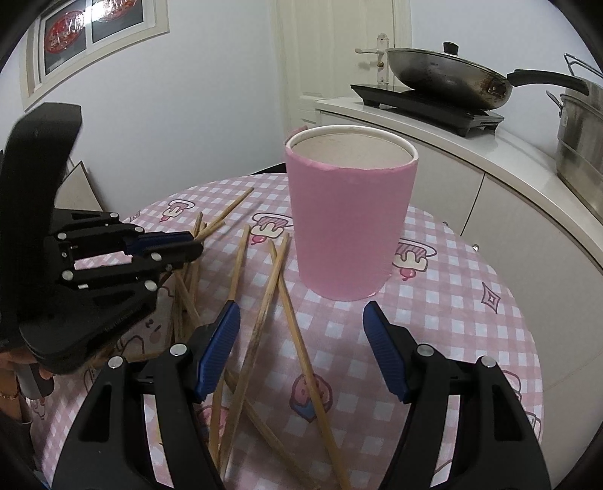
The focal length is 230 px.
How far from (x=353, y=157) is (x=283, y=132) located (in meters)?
1.61

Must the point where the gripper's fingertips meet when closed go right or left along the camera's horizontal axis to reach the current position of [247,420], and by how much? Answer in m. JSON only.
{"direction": "left", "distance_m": 0.033}

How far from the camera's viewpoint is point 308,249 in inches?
6.08

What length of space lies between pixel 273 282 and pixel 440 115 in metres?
0.37

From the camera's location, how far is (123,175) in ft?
3.59

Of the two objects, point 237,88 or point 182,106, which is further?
point 237,88

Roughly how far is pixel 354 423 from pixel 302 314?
88mm

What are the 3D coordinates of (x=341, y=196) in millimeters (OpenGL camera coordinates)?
(20, 24, -111)

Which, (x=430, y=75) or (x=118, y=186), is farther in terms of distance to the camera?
(x=118, y=186)

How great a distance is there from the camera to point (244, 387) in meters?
0.12

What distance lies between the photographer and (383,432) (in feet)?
0.33

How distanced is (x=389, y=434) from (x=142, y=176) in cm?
160.5

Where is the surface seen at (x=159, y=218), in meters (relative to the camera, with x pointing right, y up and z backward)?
(-0.193, 0.037, -0.277)

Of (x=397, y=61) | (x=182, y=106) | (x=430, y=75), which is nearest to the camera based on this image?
(x=430, y=75)

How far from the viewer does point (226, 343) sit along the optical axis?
8.9 cm

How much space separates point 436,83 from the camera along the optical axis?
1.027 feet

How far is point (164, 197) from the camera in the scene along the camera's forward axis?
1349 millimetres

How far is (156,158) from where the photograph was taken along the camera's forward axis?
1177 mm

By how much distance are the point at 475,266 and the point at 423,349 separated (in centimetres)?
17.1

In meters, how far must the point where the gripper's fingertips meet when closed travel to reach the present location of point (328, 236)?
0.04

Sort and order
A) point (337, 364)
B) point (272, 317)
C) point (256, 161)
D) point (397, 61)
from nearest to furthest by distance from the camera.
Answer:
point (337, 364) < point (272, 317) < point (397, 61) < point (256, 161)

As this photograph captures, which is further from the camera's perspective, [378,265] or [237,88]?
[237,88]

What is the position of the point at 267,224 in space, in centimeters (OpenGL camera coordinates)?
(-3.5, 2.3, -24.7)

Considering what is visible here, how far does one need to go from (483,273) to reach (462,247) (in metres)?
0.04

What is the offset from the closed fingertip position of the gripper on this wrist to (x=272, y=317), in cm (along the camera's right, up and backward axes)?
(-2.2, -1.7, -3.7)

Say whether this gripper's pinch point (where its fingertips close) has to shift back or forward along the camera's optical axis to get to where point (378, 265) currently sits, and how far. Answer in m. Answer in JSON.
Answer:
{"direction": "forward", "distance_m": 0.021}

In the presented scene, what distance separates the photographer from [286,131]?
1.55m
